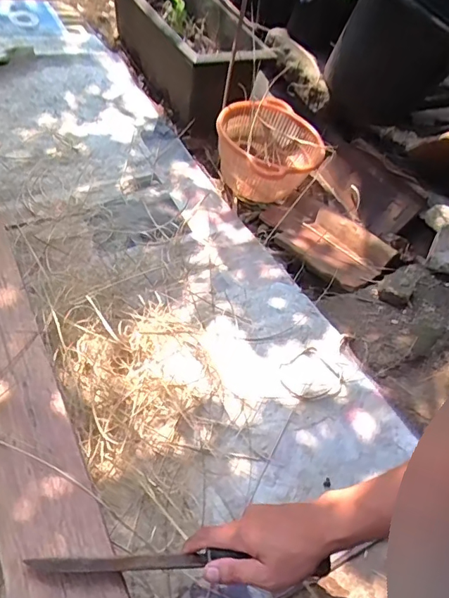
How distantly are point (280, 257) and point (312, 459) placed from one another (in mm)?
437

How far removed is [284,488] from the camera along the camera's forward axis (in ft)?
2.126

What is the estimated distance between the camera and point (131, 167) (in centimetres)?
114.4

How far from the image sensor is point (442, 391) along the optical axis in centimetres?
80.6

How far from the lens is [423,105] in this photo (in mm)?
1219

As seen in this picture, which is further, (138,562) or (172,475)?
(172,475)

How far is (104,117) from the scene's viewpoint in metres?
1.251

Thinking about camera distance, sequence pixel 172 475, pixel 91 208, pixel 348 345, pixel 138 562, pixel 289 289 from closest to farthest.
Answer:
pixel 138 562
pixel 172 475
pixel 348 345
pixel 289 289
pixel 91 208

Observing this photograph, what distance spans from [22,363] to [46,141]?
725 mm

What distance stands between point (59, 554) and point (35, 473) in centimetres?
9.5

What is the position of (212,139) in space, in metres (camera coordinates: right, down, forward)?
(-0.031, -0.401, 1.198)

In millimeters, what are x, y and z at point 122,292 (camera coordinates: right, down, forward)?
(-189, -12, 886)

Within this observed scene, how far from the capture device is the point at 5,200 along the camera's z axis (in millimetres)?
1029

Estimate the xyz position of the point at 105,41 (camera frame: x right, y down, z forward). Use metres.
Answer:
(-0.376, -0.815, 1.509)

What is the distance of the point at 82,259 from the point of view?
940 mm

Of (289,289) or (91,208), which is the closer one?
(289,289)

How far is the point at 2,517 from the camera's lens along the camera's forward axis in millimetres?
512

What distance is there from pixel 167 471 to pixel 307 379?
26.3 centimetres

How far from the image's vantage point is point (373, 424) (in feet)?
2.424

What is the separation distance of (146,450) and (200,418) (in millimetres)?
90

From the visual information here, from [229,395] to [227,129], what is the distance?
2.238 ft

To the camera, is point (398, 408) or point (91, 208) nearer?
point (398, 408)

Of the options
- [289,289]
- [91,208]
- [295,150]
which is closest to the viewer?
[289,289]
